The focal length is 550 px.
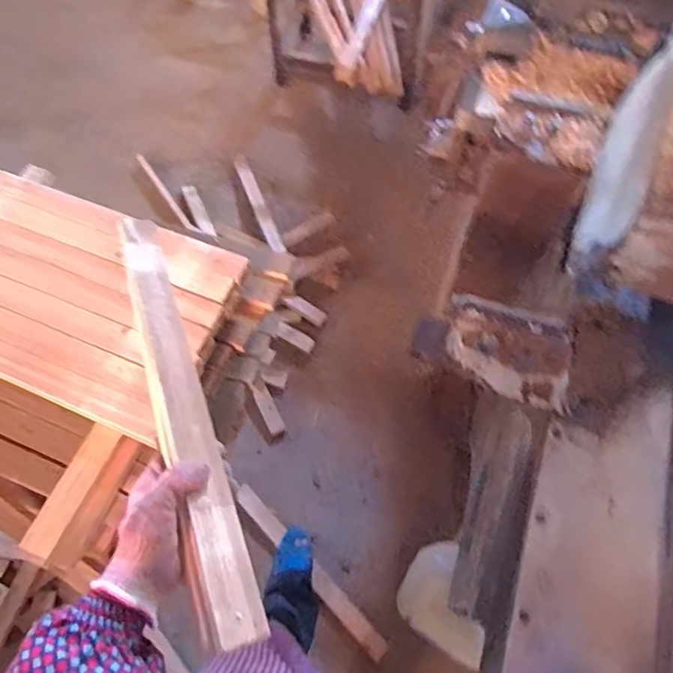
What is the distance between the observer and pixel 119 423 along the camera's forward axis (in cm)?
75.5

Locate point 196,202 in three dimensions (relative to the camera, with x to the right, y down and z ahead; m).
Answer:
(-0.499, -0.478, 1.973)

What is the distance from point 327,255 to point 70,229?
0.932 m

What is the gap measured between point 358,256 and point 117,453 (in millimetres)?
1391

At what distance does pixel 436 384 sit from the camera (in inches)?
58.65

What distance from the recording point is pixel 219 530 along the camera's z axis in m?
0.487

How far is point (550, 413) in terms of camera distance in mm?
652

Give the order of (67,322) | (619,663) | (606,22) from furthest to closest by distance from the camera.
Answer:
1. (606,22)
2. (67,322)
3. (619,663)

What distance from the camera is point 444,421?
4.769 feet

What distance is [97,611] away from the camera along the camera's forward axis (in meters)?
0.442

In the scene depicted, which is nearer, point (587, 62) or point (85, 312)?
point (85, 312)

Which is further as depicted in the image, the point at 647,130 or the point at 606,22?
the point at 606,22

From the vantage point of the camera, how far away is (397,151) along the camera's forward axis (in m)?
2.304

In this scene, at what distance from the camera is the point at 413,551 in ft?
4.435

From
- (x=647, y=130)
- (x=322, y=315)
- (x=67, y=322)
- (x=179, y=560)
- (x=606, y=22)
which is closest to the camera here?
(x=179, y=560)

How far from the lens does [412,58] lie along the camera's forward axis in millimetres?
2047

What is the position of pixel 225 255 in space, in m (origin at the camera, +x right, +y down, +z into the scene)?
(-0.169, -0.123, 0.837)

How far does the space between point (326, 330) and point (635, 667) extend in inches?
47.89

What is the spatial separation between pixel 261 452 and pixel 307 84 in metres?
1.534

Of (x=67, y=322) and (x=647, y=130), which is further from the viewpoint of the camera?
(x=67, y=322)

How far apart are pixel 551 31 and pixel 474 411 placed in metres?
0.855

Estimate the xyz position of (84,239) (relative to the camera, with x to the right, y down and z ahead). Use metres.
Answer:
(-0.456, -0.176, 1.000)

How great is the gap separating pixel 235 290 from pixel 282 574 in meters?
0.832
